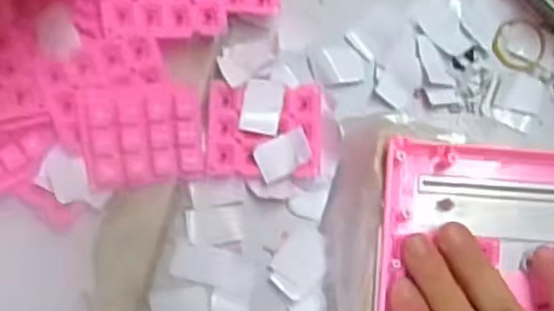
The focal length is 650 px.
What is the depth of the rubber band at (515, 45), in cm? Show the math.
Edges: (491, 45), (546, 45)
Physical span ~ 3.1 cm
Span in the image = 546 - 491 = 55 px
Distance = focal length * physical span / span in the image = 650 * 3.1 / 55 = 36.6 cm
